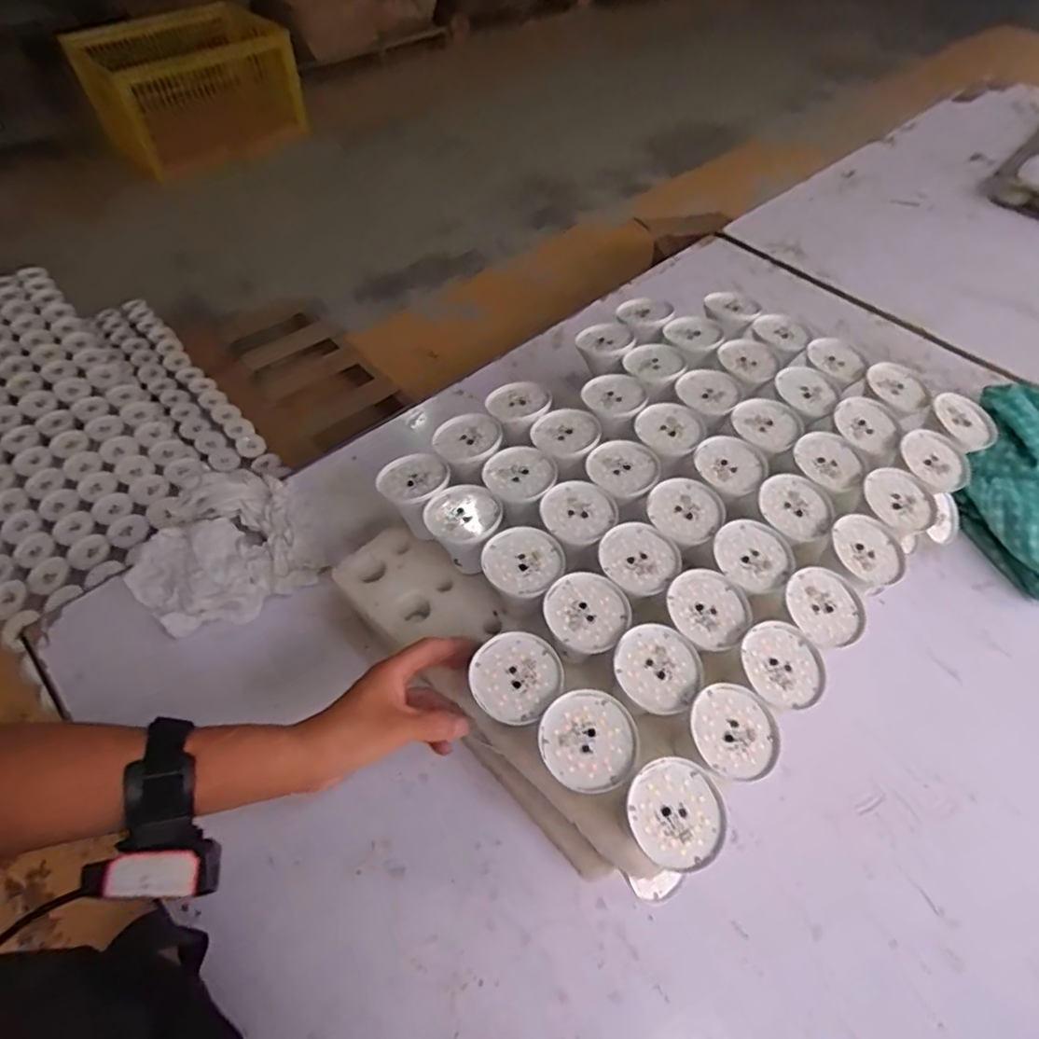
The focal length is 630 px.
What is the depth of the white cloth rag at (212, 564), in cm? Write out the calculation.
Opposite edges: (134, 597), (296, 505)
Actual span ≈ 20.6 cm
Span in pixels = sqrt((296 - 134)^2 + (597 - 505)^2) = 186 px
Depth = focal length * actual span / span in pixels = 630 * 20.6 / 186 = 69.8 cm
